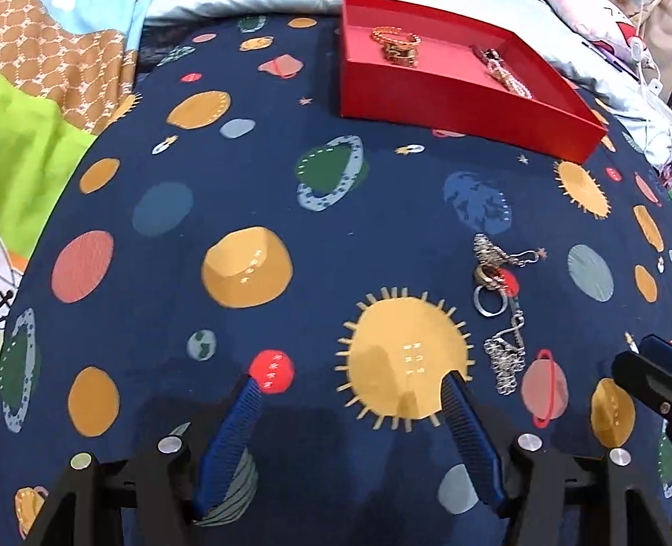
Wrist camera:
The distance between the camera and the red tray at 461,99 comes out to 21 cm.
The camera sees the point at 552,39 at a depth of 43 cm.
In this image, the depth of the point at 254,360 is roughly 15 cm.
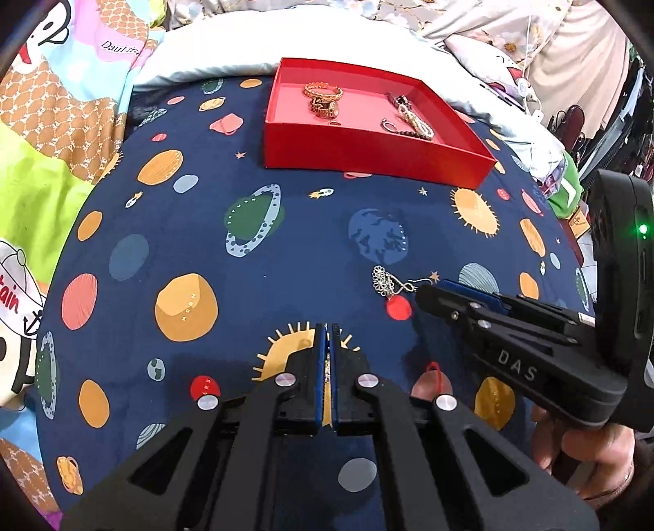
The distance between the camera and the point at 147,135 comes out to 23 cm.
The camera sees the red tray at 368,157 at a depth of 21 cm.
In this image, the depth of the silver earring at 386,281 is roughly 18 cm.
